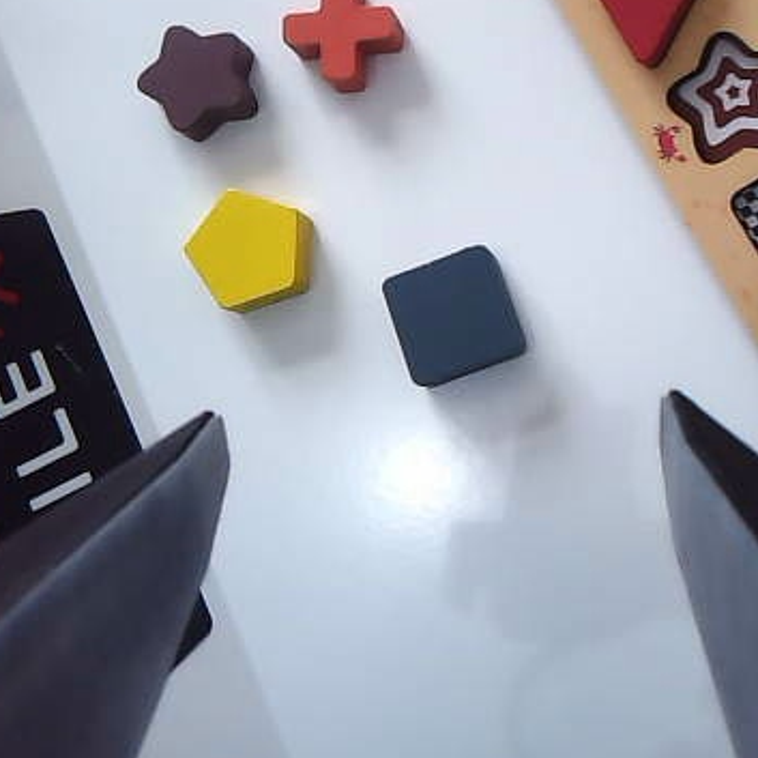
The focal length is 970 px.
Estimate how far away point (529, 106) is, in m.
0.283
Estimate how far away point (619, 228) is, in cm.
27.4
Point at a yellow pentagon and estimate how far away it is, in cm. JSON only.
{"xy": [250, 250], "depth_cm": 27.7}
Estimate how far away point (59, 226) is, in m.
0.303
